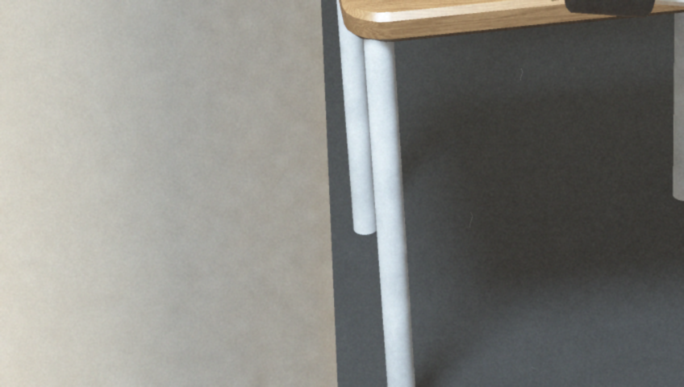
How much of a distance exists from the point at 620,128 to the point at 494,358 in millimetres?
528

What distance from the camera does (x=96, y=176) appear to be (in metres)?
0.389

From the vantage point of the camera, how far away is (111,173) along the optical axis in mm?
388

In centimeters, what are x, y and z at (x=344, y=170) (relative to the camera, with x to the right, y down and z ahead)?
(0.2, -2.8, 272.7)

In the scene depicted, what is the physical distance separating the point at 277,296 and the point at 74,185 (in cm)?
4.7

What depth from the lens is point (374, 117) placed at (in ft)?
6.855

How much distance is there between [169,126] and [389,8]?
1.664 m

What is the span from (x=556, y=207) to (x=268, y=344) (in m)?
2.215

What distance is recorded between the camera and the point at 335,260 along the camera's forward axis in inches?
100.22

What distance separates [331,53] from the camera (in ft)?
9.884

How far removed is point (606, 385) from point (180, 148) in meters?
1.938

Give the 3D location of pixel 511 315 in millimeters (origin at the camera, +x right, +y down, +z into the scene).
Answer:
(185, 133, 2420)

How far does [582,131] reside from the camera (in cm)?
277.2

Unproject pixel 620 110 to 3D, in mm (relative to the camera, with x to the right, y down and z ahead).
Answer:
(354, -105, 2814)

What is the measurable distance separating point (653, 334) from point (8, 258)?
2013mm

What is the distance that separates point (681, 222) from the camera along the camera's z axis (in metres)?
2.567

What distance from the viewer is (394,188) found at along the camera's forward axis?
2126 mm

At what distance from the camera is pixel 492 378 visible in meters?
2.318
